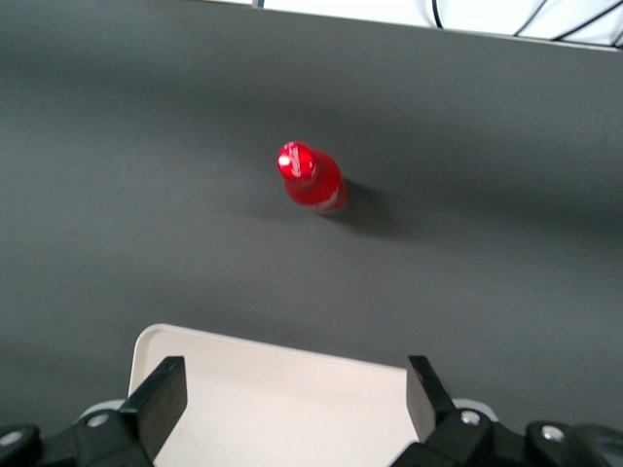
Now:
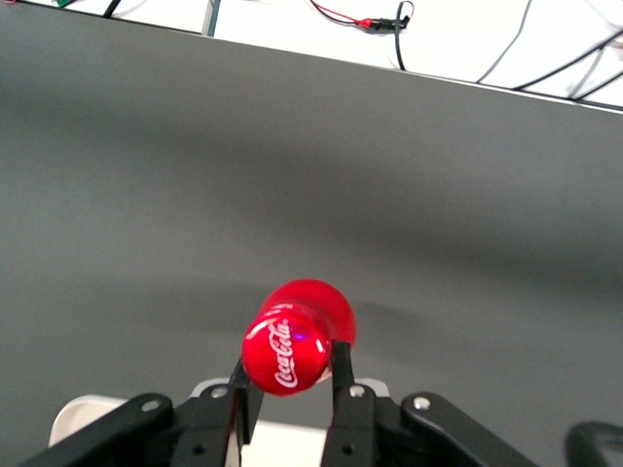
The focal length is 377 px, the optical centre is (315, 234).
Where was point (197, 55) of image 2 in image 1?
[248, 25]
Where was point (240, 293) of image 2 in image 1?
[288, 237]
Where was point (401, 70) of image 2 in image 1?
[439, 28]
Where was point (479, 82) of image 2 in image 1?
[517, 34]
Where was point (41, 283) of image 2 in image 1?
[122, 229]
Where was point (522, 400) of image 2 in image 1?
[553, 340]
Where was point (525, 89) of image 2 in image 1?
[564, 39]
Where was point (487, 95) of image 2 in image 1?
[523, 47]
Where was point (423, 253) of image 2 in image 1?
[457, 201]
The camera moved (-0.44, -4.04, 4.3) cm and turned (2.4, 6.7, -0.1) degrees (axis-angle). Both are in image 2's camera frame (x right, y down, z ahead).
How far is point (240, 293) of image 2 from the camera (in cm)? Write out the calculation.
Match in image 1: (288, 237)
Lens distortion: small
With the camera's turn undone = (288, 237) rotated by (-2.4, -6.7, 0.1) degrees = (243, 253)
Parallax in y = 253 - 293 = -40 px
Pixels from centre = 253 - 234 = 19 px
Depth = (focal length * move down - pixels from centre * move ahead) / parallax = (377 * (-4.04) - 19 * 4.3) / (-40) = (-1523.08 - 81.7) / (-40) = -1604.78 / (-40) = 40.1 cm
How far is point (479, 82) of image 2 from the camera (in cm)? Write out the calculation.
Match in image 1: (517, 34)
Lens distortion: small
With the camera's turn undone = (517, 34) rotated by (-2.4, -6.7, 0.1) degrees = (460, 64)
Parallax in x = 460 - 479 = -19 px
Pixels from centre = 460 - 315 = 145 px
Depth = (focal length * move right - pixels from centre * move ahead) / parallax = (377 * (-0.44) - 145 * 4.3) / (-19) = (-165.88 - 623.5) / (-19) = -789.38 / (-19) = 41.5 cm
